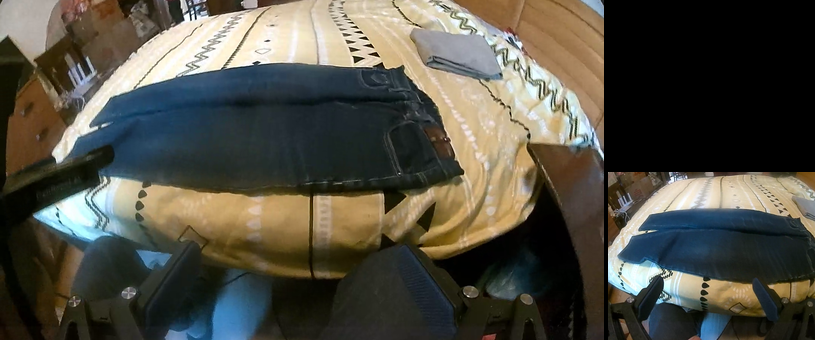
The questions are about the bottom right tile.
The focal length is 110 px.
Input: what depth is the yellow patterned cover seen at (x=742, y=191) at
Answer in mm. Tell me briefly.
Output: Somewhere near 665 mm.
Input: Need the farther of the spot at pixel (x=766, y=178) and the spot at pixel (x=712, y=250) from the camera. Answer in a sentence.
Output: The spot at pixel (x=766, y=178) is farther.
Input: Find the depth of the spot at pixel (x=758, y=274). Answer in mm. Answer in a sentence.
Output: It's about 269 mm away.
